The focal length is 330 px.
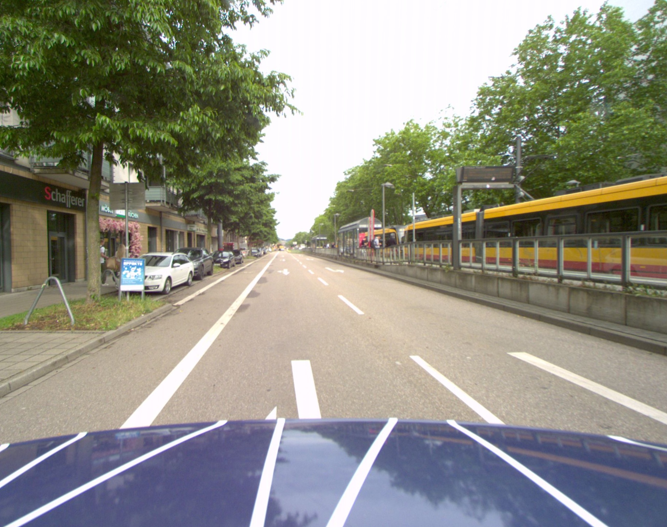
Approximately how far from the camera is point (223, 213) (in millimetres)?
21778

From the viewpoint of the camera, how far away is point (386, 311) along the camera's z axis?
8.72 m

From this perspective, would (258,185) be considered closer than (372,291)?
No

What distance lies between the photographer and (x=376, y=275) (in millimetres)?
17534

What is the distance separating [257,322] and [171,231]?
2230 centimetres

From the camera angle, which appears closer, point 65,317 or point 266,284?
point 65,317

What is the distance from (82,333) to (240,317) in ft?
11.1

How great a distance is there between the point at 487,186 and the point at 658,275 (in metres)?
5.58

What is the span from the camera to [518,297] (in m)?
8.16

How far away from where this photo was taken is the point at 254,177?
22351 millimetres

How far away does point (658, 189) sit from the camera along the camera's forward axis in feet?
37.7

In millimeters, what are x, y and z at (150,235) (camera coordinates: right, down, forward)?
(-13029, -1988, 21473)

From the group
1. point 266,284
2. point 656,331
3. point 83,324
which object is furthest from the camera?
point 266,284

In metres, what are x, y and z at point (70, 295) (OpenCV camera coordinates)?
(-9.14, 1.12, 10.17)

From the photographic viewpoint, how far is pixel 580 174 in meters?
29.1

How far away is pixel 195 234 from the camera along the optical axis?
1249 inches

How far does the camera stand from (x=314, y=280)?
1615cm

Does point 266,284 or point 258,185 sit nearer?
point 266,284

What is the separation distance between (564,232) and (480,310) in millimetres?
12352

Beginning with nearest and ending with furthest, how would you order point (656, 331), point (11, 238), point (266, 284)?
point (656, 331) < point (11, 238) < point (266, 284)

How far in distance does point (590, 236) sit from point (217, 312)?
1576 cm

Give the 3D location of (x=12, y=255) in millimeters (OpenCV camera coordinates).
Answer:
(-10643, -246, 9359)

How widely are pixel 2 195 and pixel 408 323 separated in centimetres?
1242
